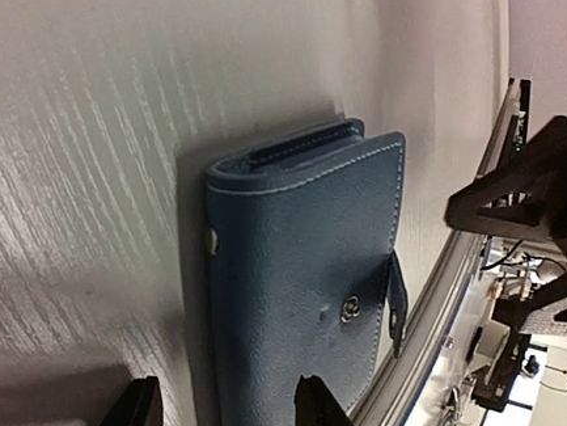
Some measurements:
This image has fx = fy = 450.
Say whether the point at (x=238, y=121) sits closer to the lens than the point at (x=20, y=215) does.
A) No
B) Yes
Answer: A)
The point at (x=151, y=117) — depth?
A) 31.3cm
B) 60.7cm
C) 16.1cm
D) 8.3cm
Answer: D)
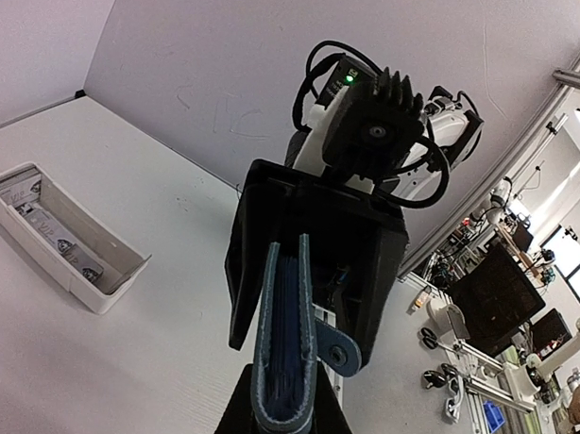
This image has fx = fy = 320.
Say whether the point at (x=495, y=263) sits closer to the lens than the point at (x=99, y=306) does.
A) Yes
B) No
Answer: B)
The point at (x=553, y=178) — depth?
A) 350.7cm
B) 216.0cm
C) 133.0cm
Answer: A)
